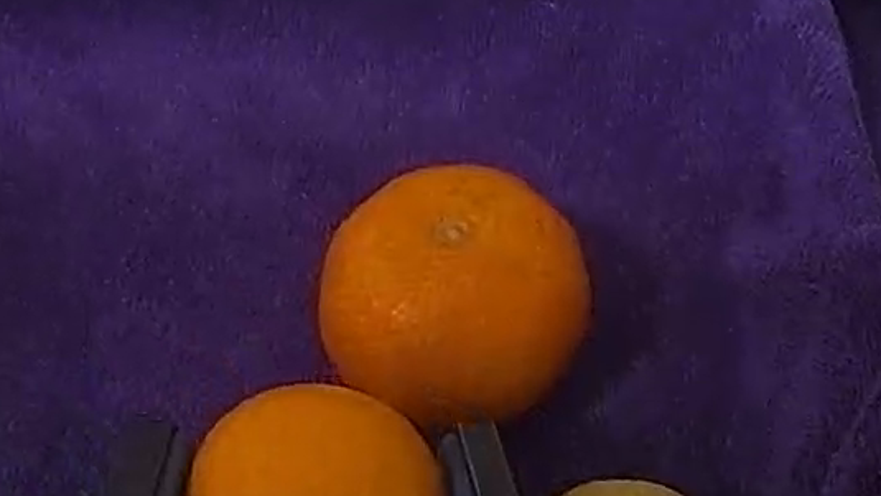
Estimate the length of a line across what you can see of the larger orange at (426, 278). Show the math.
Physical size ≈ 3.9 cm
Edge pixels: (334, 229), (574, 357)
Size in pixels = √((574 − 334)² + (357 − 229)²) = 272 px
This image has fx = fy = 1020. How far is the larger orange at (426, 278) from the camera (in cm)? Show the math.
Depth = focal length × physical size / size in pixels = 1020 × 3.9 / 272 = 14.6 cm
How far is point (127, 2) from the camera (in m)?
0.216
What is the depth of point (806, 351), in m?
0.124
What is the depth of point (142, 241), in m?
0.180
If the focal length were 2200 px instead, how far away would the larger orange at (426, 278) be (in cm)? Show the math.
Depth = focal length × physical size / size in pixels = 2200 × 3.9 / 272 = 31.5 cm
